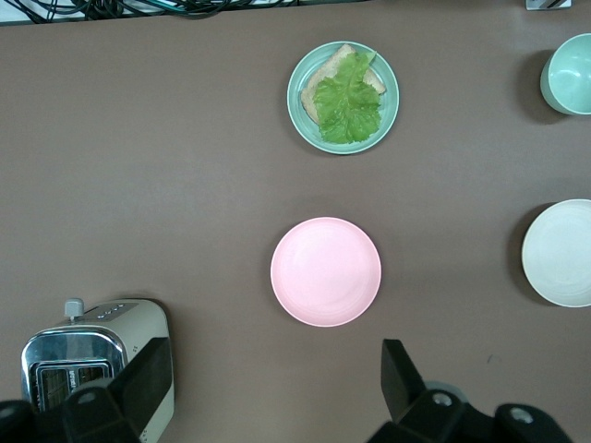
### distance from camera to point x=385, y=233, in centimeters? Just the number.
66.5

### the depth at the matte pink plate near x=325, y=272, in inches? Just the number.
26.0

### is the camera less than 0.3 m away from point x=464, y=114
No.

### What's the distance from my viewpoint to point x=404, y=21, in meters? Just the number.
0.645

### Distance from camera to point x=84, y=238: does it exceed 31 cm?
Yes.

